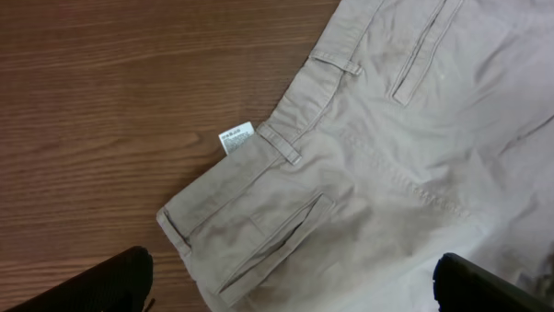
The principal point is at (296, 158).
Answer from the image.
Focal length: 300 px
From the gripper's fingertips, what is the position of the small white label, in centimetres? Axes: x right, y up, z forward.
(-6.5, 5.6, 22.5)

